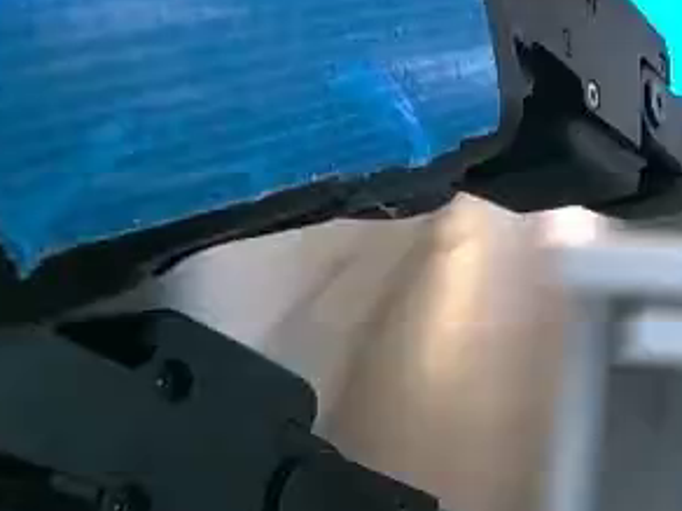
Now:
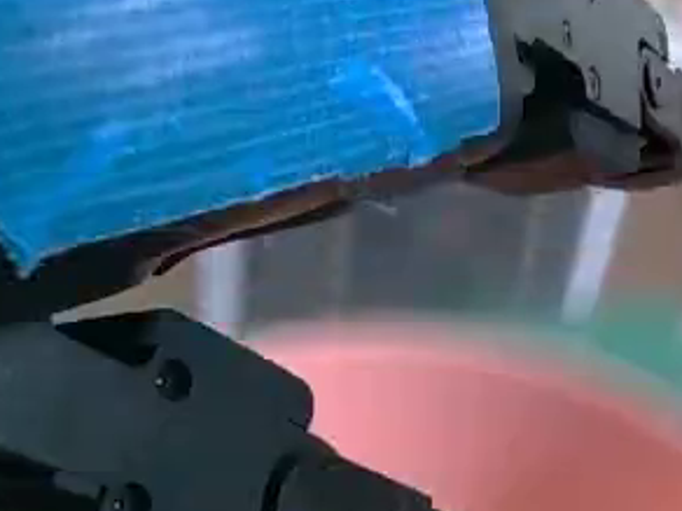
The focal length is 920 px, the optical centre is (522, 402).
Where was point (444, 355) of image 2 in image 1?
out of view
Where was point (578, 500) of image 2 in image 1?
out of view
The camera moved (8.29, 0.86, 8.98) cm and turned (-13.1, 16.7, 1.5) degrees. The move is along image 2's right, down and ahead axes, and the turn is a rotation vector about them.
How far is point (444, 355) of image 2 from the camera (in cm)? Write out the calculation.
Same point in image 1: out of view, so can't triangulate
Estimated depth: about 27.9 cm
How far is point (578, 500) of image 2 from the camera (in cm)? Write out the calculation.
Same point in image 1: out of view, so can't triangulate
Estimated depth: about 28.1 cm
